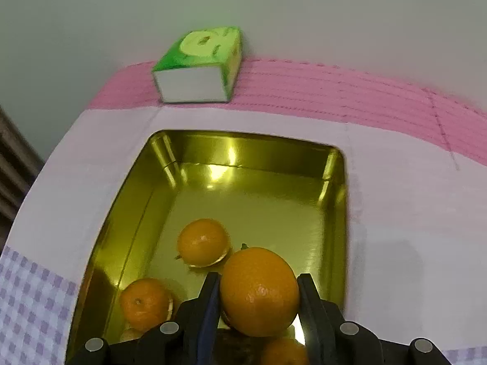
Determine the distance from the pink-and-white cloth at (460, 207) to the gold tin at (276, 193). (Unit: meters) 0.212
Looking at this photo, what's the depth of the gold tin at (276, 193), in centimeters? 23.2
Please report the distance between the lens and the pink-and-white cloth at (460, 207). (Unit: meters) 0.220
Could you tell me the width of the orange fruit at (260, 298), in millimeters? 32
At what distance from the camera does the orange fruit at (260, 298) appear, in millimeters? 92
